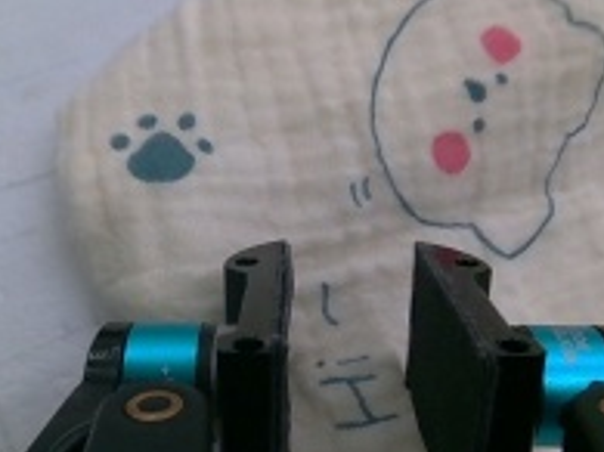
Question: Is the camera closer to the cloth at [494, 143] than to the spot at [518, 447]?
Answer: no

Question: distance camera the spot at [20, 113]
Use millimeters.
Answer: Its depth is about 134 millimeters.

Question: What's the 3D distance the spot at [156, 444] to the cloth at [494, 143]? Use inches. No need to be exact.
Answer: They're about 3 inches apart.

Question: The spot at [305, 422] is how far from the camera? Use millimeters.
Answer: 90 millimeters.

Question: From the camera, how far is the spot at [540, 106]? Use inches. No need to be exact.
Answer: About 5 inches.

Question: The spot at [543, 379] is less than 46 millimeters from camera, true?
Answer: no

